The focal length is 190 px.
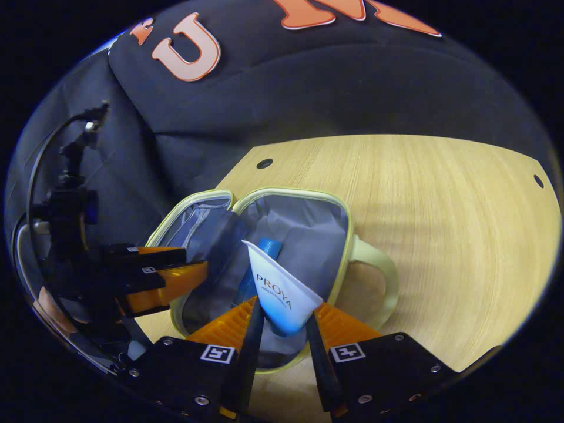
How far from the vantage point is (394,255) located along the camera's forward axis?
23.3 cm

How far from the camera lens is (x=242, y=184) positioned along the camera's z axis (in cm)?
52.3

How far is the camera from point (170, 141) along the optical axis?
25.38 inches

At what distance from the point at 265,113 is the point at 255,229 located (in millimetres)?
380

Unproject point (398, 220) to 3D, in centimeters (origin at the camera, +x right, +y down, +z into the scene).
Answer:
(19.0, 1.4, 26.9)

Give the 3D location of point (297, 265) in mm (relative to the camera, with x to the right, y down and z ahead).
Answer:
(23, 92, 272)

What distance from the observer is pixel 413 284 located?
192 mm

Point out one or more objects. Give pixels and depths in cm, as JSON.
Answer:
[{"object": "blue cap", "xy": [286, 324], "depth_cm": 11.5}]

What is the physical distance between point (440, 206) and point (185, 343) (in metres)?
0.383

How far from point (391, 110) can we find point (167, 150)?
82.7 cm

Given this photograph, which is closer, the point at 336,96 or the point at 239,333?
the point at 239,333

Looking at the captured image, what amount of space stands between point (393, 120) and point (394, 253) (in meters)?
0.363

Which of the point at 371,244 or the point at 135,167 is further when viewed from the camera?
the point at 135,167

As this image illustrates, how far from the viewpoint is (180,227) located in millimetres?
404

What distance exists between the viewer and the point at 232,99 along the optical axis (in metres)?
0.448

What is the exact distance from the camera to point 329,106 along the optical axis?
395 millimetres

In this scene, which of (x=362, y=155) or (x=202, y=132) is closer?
(x=362, y=155)

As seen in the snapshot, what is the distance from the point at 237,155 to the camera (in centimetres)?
69.3
